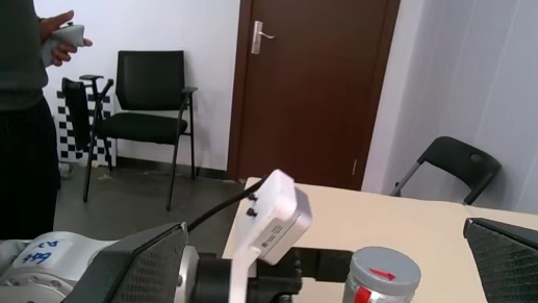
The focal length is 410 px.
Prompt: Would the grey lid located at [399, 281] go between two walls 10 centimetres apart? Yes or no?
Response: yes

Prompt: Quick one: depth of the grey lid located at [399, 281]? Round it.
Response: It's roughly 29 centimetres from the lens.

